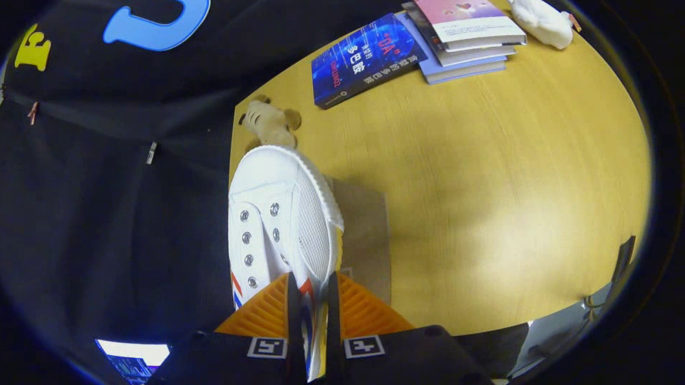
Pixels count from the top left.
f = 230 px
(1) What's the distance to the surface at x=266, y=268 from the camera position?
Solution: The depth is 0.130 m.
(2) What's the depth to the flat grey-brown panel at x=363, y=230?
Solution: It's about 0.292 m away.
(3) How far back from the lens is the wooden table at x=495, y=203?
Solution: Somewhere near 0.292 m.
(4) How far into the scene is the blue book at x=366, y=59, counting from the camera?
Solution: That's 0.387 m.
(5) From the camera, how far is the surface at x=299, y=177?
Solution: It's roughly 0.138 m from the lens.
